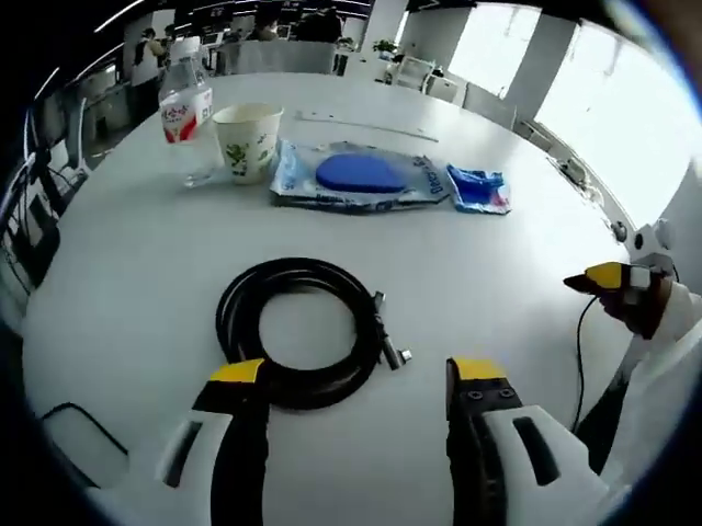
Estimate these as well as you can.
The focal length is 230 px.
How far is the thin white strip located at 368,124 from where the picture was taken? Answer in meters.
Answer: The thin white strip located at 368,124 sits about 0.396 meters away.
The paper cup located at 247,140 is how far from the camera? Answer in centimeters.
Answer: Estimated at 18.3 centimeters.
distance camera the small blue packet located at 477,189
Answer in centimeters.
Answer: Roughly 30.8 centimeters.
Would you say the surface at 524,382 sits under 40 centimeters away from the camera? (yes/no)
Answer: Yes.
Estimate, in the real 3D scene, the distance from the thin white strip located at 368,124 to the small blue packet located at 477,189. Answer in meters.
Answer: Looks like 0.242 meters.
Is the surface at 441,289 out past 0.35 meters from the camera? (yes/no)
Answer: No.
